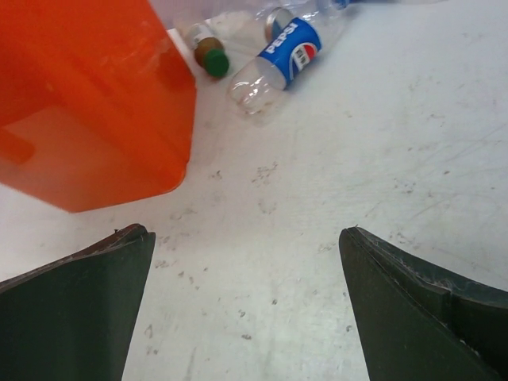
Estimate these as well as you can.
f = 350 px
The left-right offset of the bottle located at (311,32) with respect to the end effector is 0.08 metres right.
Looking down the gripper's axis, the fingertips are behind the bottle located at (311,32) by 0.37 metres.
